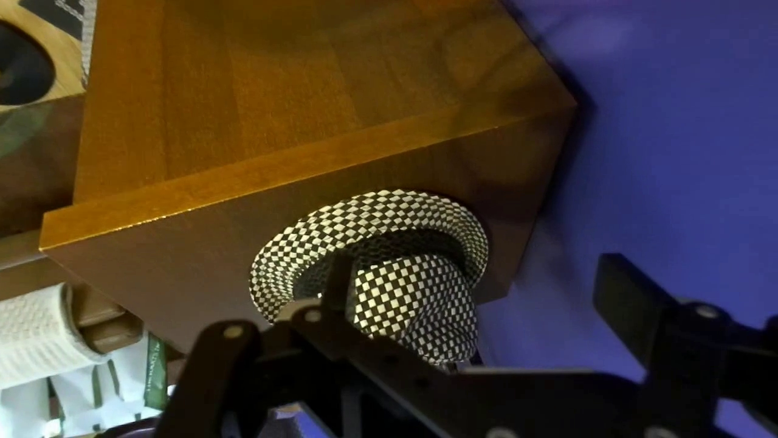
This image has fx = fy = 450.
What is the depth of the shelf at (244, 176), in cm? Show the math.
True size ~ 40.4 cm
Edge pixels: (76, 176), (551, 176)
Size in the image = 551 - 76 = 475 px
Distance from the camera = focal length * true size / size in the image = 450 * 40.4 / 475 = 38.3 cm
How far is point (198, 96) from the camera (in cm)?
38.5
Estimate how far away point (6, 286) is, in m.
1.74
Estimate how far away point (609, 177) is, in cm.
38.3
